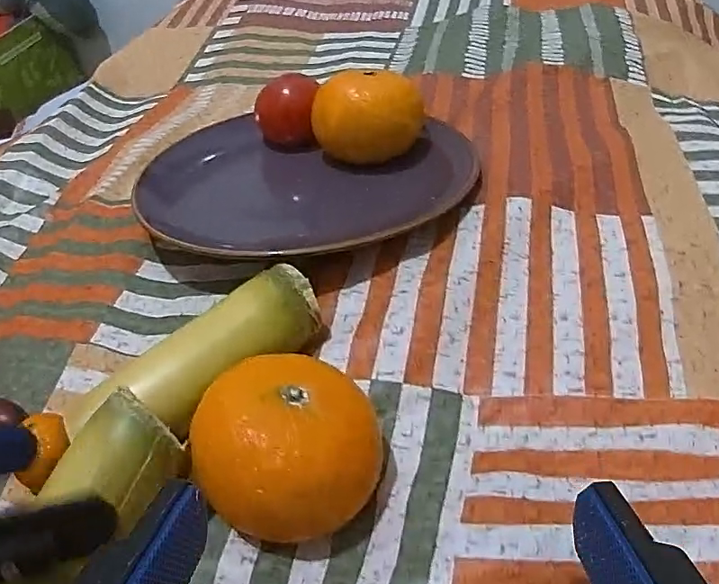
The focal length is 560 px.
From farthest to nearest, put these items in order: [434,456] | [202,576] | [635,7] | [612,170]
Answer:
[635,7] > [612,170] > [434,456] > [202,576]

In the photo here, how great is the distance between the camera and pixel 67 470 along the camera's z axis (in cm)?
15.0

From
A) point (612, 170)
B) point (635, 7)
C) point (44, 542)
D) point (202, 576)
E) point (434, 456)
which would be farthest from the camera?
point (635, 7)

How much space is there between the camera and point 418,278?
9.60 inches

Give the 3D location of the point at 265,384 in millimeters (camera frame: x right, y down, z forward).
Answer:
(-30, 28, 170)

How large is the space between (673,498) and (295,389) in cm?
13.3

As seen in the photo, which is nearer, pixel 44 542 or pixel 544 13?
pixel 44 542

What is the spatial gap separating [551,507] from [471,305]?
0.095m

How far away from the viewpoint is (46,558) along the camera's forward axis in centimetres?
11.0

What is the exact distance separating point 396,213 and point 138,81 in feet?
1.224

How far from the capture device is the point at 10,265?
1.049 feet

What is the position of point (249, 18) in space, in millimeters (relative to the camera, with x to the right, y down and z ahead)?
(-118, -293, 536)

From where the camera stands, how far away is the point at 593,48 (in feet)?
1.273

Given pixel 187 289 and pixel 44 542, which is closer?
pixel 44 542

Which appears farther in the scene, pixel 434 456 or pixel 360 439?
pixel 434 456

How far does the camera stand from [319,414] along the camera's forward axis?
0.165 metres

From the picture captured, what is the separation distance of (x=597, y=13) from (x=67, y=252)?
459 millimetres

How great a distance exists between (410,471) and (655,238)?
0.166 m

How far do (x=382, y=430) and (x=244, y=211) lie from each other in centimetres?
15.4

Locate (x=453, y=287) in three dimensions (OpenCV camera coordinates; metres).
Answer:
(0.040, -0.002, 0.237)

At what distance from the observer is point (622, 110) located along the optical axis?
35.0cm

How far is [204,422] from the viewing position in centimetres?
16.7

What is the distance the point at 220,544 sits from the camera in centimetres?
16.9
